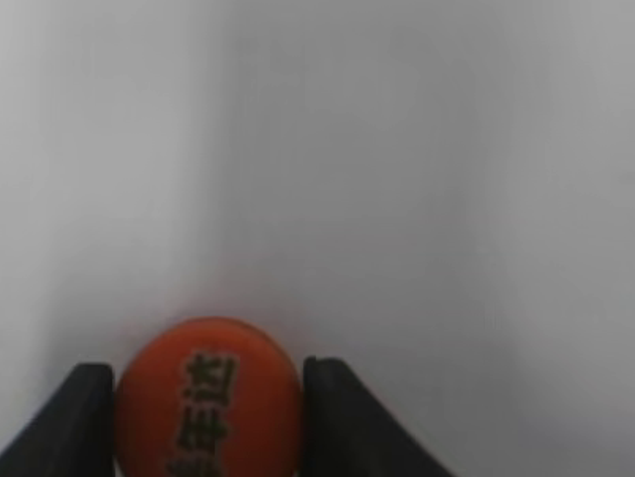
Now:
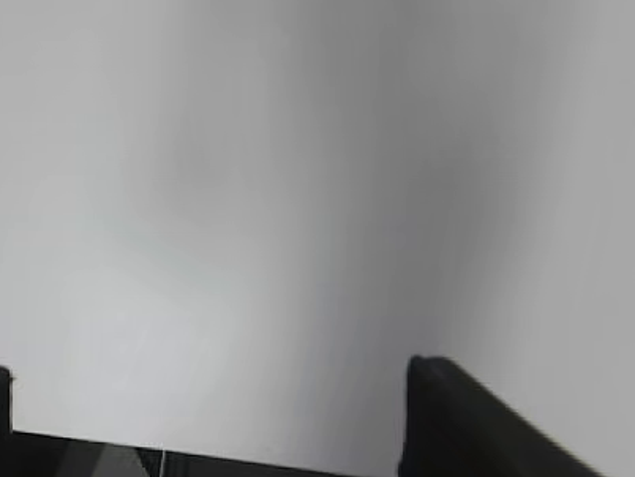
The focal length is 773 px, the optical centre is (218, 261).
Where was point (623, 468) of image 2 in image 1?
out of view
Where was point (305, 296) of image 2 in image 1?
out of view
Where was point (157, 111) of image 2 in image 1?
out of view
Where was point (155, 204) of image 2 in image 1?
out of view
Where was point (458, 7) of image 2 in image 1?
out of view
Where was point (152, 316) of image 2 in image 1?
out of view
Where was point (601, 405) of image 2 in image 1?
out of view
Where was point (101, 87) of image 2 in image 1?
out of view
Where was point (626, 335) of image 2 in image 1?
out of view
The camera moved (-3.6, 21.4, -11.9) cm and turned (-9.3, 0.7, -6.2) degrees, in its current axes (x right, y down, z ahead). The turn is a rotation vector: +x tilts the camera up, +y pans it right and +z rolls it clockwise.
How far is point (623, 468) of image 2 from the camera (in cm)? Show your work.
Same point in image 1: out of view, so can't triangulate
Depth by eye ≈ 28.4 cm
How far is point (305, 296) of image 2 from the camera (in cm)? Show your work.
Same point in image 1: out of view, so can't triangulate
Depth by eye ≈ 27.8 cm
